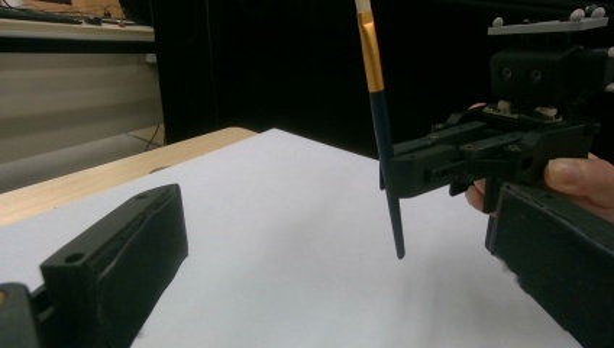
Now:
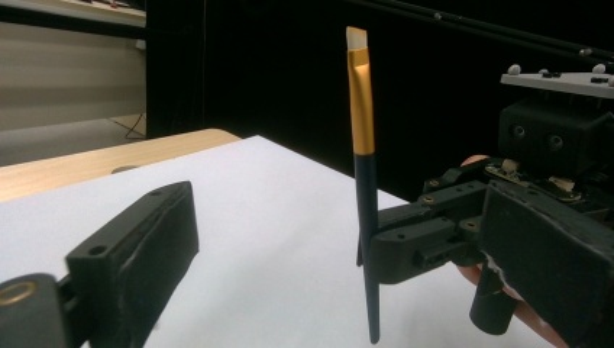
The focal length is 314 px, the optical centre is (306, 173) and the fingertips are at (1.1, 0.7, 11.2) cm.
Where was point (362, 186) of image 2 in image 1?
[377, 119]
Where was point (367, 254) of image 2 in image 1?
[387, 177]
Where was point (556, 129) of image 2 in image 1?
[535, 64]
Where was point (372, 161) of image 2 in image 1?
[383, 98]
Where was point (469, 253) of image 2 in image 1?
[470, 169]
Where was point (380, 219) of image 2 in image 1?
[394, 149]
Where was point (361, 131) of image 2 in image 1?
[372, 72]
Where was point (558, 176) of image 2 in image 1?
[543, 105]
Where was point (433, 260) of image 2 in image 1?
[440, 174]
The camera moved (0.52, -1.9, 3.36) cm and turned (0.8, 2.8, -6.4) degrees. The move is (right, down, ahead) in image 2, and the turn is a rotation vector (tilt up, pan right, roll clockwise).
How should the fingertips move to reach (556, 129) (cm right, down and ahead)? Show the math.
Match in image 1: (535, 64)
Lens distortion: small
With the camera's turn undone = (535, 64) rotated by (-0.8, -2.8, 6.4) degrees = (521, 97)
Disparity in x = 521 - 556 = -35 px
Pixels from centre = 521 - 306 = 215 px
Depth = (focal length * move right - pixels from centre * move ahead) / disparity = (314 * 0.52 - 215 * 3.36) / (-35) = (163.28 - 722.4) / (-35) = -559.12 / (-35) = 16.0 cm
Right of the camera ~ 12.9 cm
Down from the camera ~ -2.2 cm
Offset = (right, down, depth) - fingertips = (12.9, -2.2, 16.0) - (1.1, 0.7, 11.2) = (11.8, -2.9, 4.8) cm
Between the fingers? no
